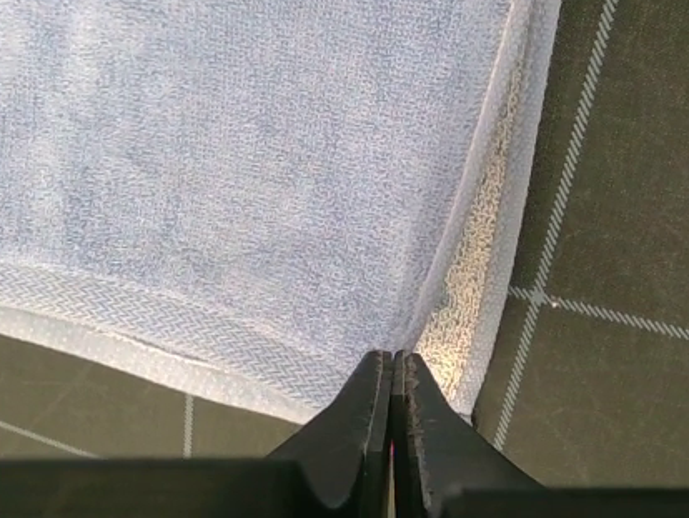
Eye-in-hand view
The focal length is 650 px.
The camera is separated from the spot at (548, 462) by 192 mm.
In this image, the depth of the spot at (546, 175) is roughly 170 mm.
The depth of the spot at (608, 34) is 156 mm.
